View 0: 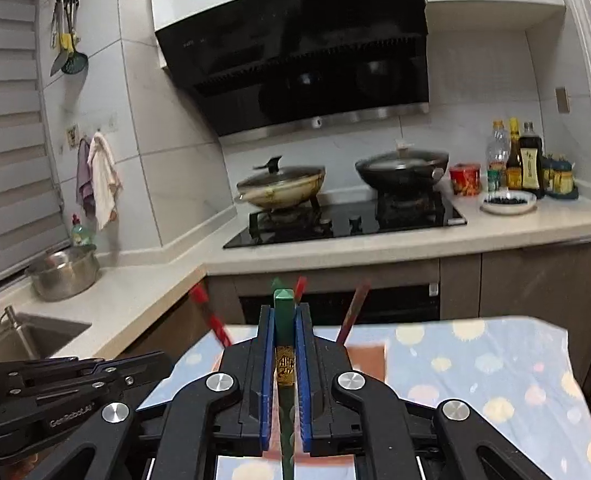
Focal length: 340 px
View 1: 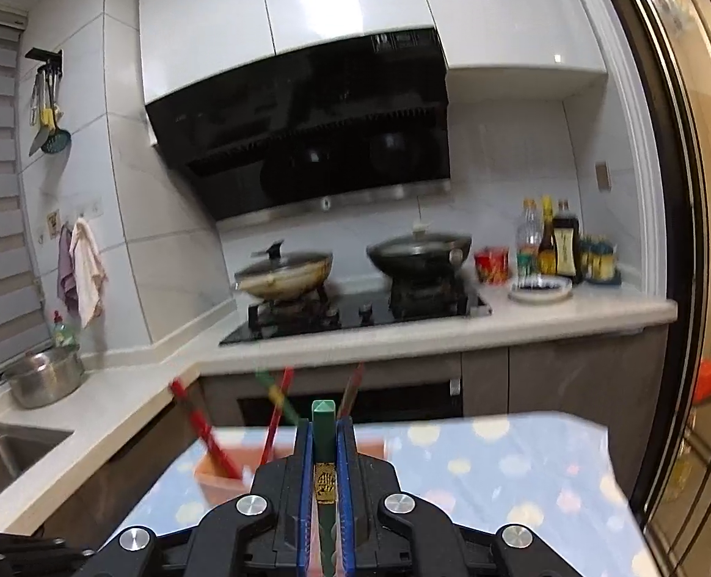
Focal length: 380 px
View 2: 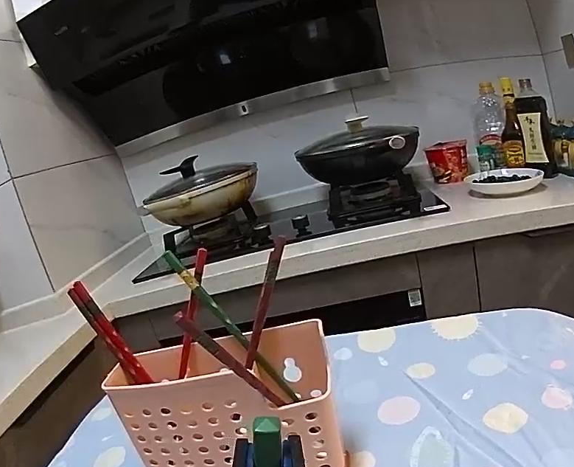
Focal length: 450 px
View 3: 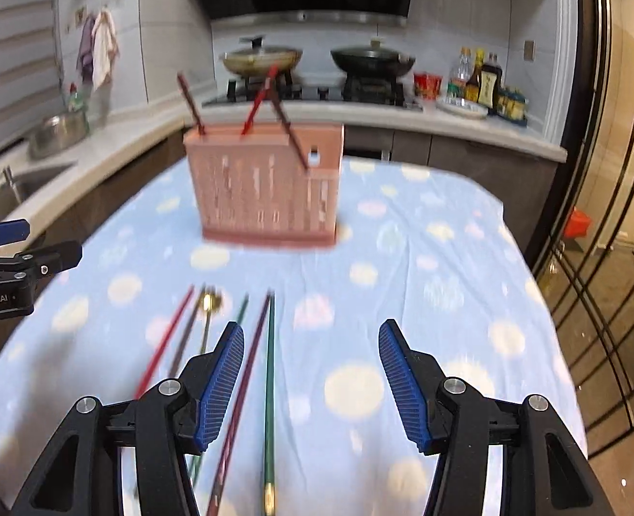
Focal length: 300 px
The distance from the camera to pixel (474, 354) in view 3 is 26.6 cm.
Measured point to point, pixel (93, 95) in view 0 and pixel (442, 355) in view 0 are 121.0 cm apart.
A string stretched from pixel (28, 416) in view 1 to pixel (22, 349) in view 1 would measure 32.3 cm.
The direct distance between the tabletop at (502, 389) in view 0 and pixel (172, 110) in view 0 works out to 124.8 cm.
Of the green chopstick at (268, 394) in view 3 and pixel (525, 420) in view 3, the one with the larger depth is the green chopstick at (268, 394) in view 3.
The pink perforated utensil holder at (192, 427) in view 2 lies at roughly 33.6 cm from the camera.
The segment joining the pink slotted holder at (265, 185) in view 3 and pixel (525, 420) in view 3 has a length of 32.7 cm.
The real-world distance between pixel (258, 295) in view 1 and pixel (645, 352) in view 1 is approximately 114.2 cm.
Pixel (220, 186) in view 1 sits 129.1 cm from the camera.
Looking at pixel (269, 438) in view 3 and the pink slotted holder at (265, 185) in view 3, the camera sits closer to pixel (269, 438) in view 3.
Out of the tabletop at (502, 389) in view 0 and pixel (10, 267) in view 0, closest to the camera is the tabletop at (502, 389) in view 0.
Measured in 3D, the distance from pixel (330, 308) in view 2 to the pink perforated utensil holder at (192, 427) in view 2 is 62.2 cm.
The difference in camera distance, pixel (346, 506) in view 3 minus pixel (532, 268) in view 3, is -88.4 cm.
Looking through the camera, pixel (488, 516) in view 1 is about 37.3 cm away.
